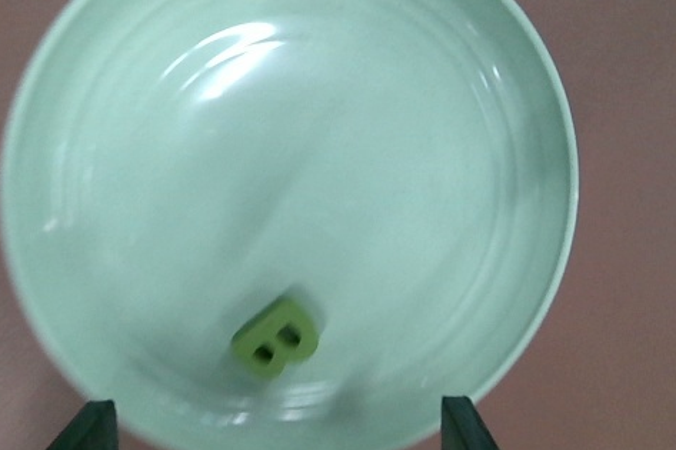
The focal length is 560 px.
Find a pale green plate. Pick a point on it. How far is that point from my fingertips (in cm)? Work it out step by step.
Where the fingertips would meet: pixel (279, 407), depth: about 16.4 cm
Pale green plate: pixel (295, 103), depth: about 20.5 cm
Ahead = object depth - fingertip depth = 20.5 - 16.4 = 4.1 cm
Right of the fingertips: about 0.3 cm
Down from the fingertips: about -9.8 cm
Distance = sqrt(ahead^2 + right^2 + down^2) = sqrt(4.1^2 + 0.3^2 + (-9.8)^2) = 10.6 cm
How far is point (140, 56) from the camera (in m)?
0.191
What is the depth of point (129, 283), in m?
0.207
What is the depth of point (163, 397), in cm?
20.3
